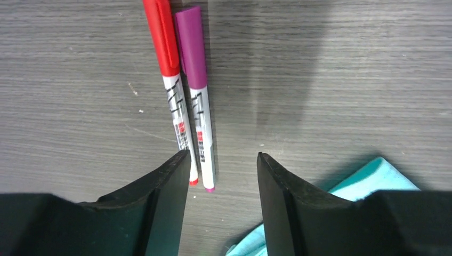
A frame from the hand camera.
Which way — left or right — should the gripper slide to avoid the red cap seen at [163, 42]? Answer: right
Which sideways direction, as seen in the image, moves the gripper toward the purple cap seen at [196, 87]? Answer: left
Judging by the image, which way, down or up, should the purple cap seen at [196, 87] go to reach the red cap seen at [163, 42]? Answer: up
